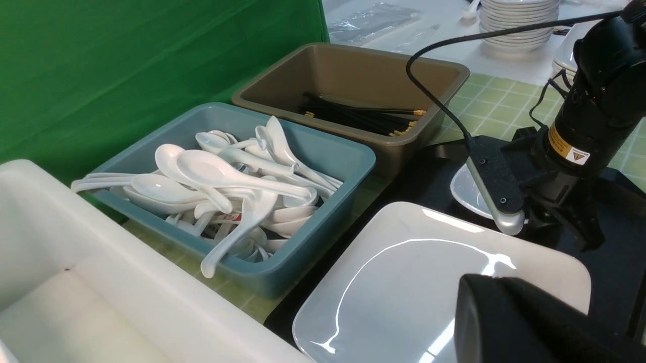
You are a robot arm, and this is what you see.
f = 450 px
Tell me the distance between the camera and the surface at (328, 162). Use cm. Digits only. 60.3
How far from the dish @ (467, 189) is the surface at (317, 130)? Use cm. Digits only. 20.7
Could you estimate how far the dish @ (467, 189) is from the camera? Use cm. Digits only. 58.1
How far is the surface at (317, 130) from where the picture was taken? Use cm. Digits only. 60.2
What is the true 3D distance from the surface at (66, 44) to the surface at (474, 133)? Use cm. Digits only. 55.9
I want to know how far the surface at (69, 41) is from the camera. Use cm. Digits only. 52.1
Does the surface at (474, 133) appear closer to the camera than the surface at (66, 44) in this picture? Nope.
Does the surface at (425, 224) fall at a range of less than 110cm from the camera? Yep.
